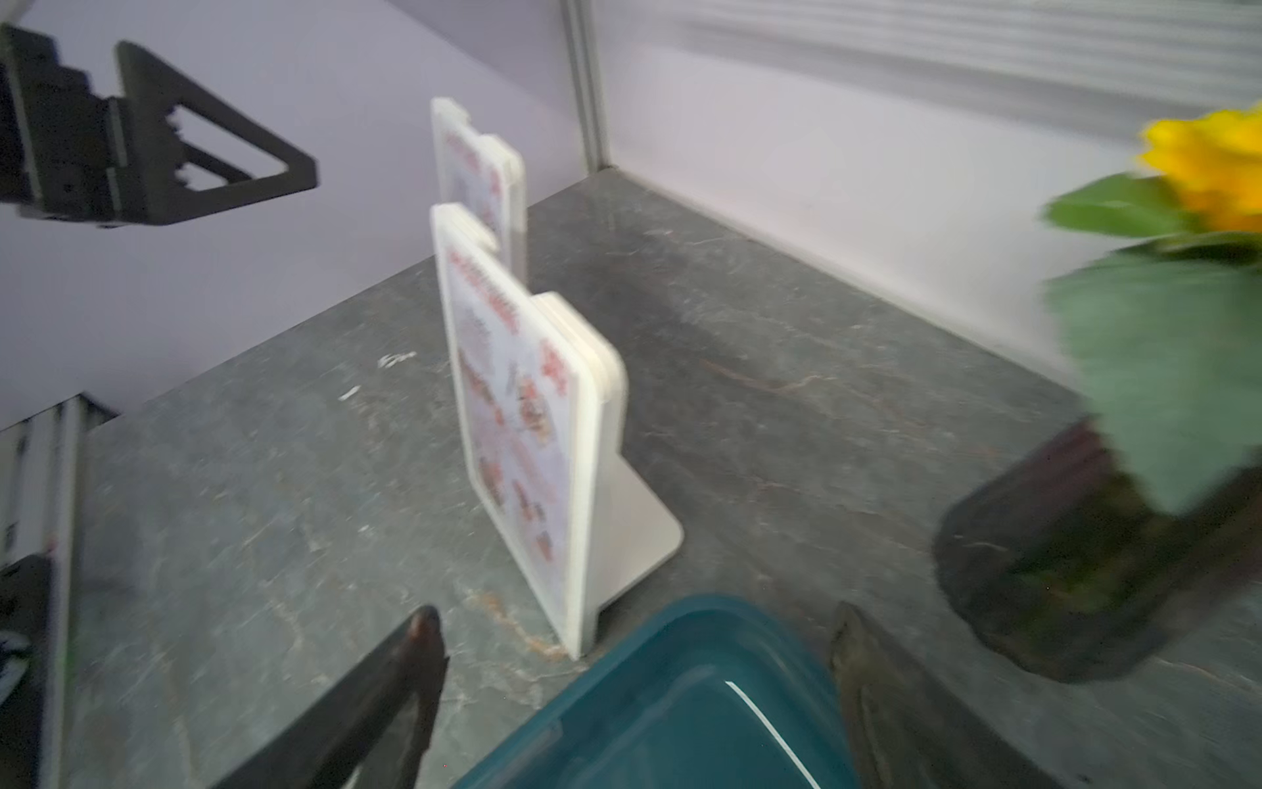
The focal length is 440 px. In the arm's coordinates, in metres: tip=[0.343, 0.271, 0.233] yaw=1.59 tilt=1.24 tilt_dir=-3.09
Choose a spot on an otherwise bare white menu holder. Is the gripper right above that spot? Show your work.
Otherwise bare white menu holder: pixel (589, 532)
Going straight down, the gripper lands at: (671, 763)
Gap right in the picture ≈ -0.031 m
Gap up in the picture ≈ 0.067 m
Picture right, in the arm's axes = (cos(yaw), sin(yaw)) = (cos(1.59), sin(1.59)) = (-0.019, 1.000)
Picture up, in the arm's axes = (-sin(yaw), cos(yaw)) = (-1.000, -0.019)
Move = gap right × picture right + gap up × picture up = -0.031 × (-0.019, 1.000) + 0.067 × (-1.000, -0.019) = (-0.066, -0.032) m
Goal = tip + move = (0.343, 0.271) + (-0.066, -0.032) = (0.277, 0.239) m
Distance to move = √((-0.066)² + (-0.032)²) = 0.073 m
Lined up (within 0.02 m)? 0.073 ≥ 0.02, so no
